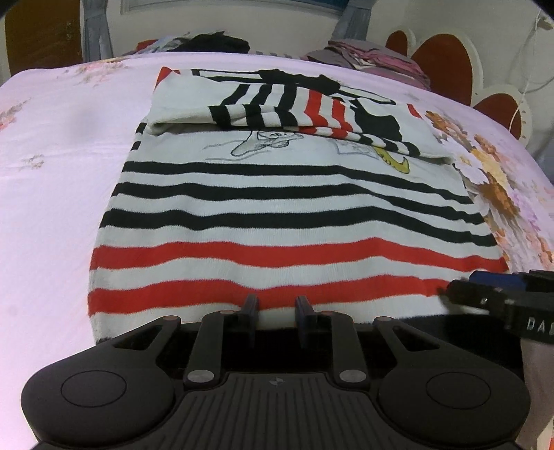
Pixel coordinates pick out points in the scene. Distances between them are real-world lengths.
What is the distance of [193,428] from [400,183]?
1.011 feet

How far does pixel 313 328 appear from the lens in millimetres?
102

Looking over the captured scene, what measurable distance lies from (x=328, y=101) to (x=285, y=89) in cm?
6.8

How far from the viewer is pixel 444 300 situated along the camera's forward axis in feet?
0.621

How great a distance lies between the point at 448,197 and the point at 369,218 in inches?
6.59

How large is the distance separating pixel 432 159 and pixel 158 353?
41.7 cm

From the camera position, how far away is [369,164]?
11.28 inches

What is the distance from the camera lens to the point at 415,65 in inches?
39.44

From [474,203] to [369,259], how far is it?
0.851 ft

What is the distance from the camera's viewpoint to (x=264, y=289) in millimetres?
173

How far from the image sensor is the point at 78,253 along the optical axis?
6.17 inches

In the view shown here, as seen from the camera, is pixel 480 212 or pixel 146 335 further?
pixel 480 212

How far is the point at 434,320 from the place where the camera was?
0.176 metres

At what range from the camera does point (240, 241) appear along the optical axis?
19.3 cm

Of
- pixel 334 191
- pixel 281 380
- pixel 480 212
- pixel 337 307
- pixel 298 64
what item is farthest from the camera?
pixel 298 64

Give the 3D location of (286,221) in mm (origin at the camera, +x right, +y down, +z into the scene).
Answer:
(7, -16, 212)

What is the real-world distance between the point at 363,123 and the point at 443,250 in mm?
221

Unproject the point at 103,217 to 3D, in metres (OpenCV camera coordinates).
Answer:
(-0.146, -0.019, 0.178)

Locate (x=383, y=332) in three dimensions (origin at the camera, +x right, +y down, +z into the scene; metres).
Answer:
(0.038, 0.033, 0.084)

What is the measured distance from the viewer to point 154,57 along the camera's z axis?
434 millimetres

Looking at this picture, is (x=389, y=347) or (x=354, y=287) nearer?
(x=389, y=347)

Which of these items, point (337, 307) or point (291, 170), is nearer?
point (337, 307)

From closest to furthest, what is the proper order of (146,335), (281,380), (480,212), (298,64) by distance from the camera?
(281,380) < (146,335) < (480,212) < (298,64)
